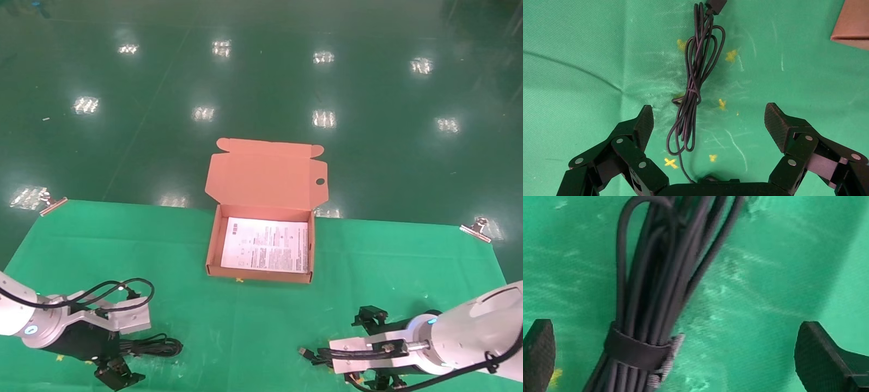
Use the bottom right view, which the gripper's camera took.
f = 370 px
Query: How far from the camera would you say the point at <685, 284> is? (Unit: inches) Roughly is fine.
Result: Estimated at 6 in.
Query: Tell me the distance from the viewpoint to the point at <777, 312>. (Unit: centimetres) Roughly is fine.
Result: The point at <777, 312> sits about 19 cm away.
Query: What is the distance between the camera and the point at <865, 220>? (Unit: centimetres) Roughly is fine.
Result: 18 cm, roughly.
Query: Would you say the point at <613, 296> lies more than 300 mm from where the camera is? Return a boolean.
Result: false
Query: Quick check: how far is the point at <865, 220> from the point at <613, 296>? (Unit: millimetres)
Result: Somewhere around 120 mm.
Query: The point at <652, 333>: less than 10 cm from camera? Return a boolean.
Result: false
